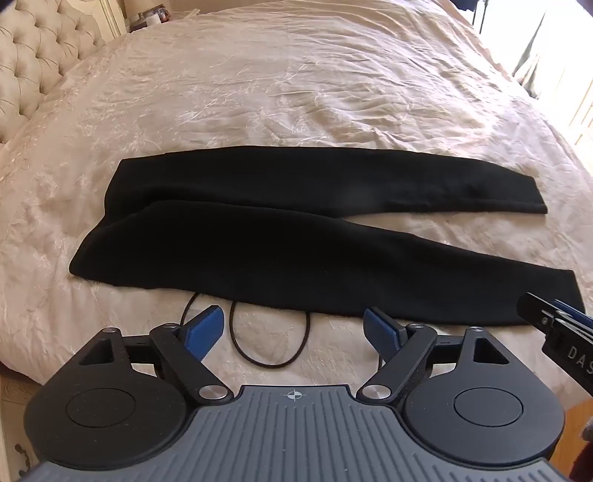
<question>Taking depth into account, what's the distance between pixel <470, 316> and pixel <305, 95>? Roughly is fine. Tell me briefly.</question>
<answer>21 inches</answer>
<question>Taking depth into account, what's the distance between pixel <496, 315> and pixel <129, 79>? Roughly is fine. Tell me briefly.</question>
<answer>47 inches</answer>
<question>Taking depth into account, what's the distance between pixel <119, 250> and pixel <352, 225>? Roughly is fine. Tell me briefly.</question>
<answer>14 inches</answer>
<question>What's the camera depth reading for pixel <129, 79>? Roughly is fine. Tell me briefly.</question>
<answer>Roughly 28 inches from the viewpoint.</answer>
